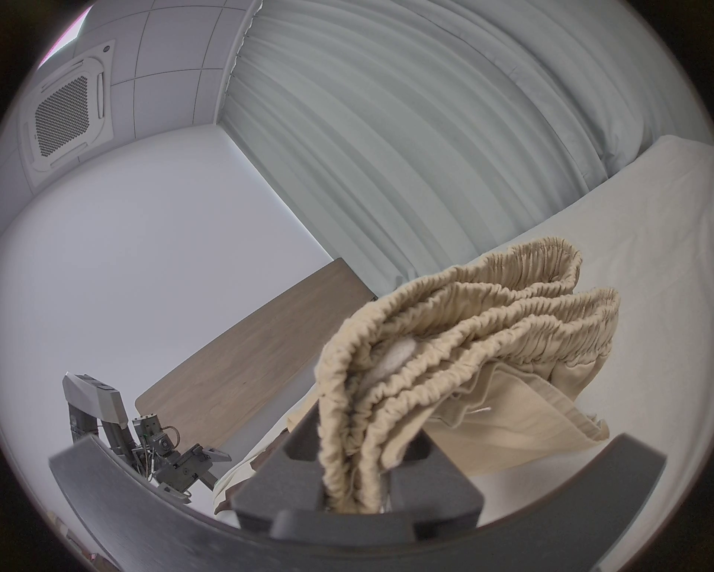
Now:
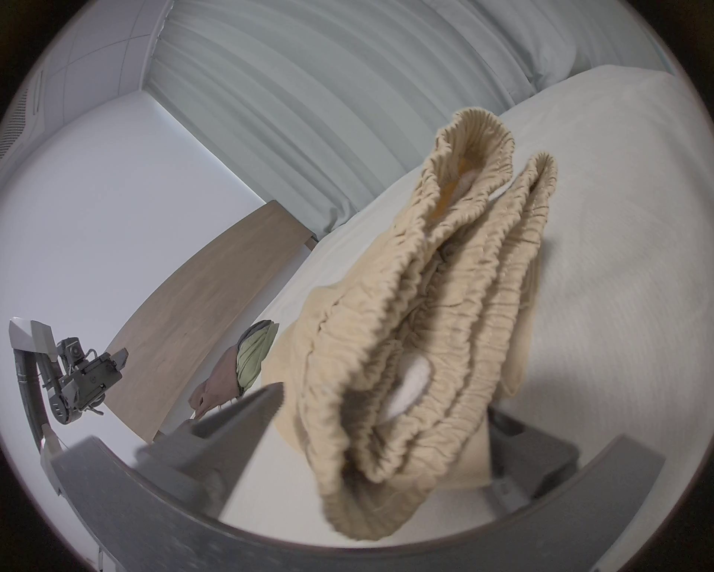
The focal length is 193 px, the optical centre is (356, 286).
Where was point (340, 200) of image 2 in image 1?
[407, 268]
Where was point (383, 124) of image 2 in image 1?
[458, 202]
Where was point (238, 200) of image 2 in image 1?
[306, 254]
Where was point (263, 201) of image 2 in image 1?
[331, 258]
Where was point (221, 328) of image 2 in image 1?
[279, 382]
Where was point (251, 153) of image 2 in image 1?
[323, 212]
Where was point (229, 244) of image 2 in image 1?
[296, 300]
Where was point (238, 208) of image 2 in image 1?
[306, 262]
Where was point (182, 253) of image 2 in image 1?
[249, 302]
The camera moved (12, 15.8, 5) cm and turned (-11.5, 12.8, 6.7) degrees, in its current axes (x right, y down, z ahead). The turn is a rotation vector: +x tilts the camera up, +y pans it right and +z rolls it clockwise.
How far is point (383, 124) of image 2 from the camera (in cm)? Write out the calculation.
In image 1: (458, 202)
Lens distortion: too large to triangulate
Depth by eye ≈ 73.9 cm
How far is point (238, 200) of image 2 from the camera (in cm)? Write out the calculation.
In image 1: (306, 254)
Lens distortion: too large to triangulate
Depth by eye ≈ 112.7 cm
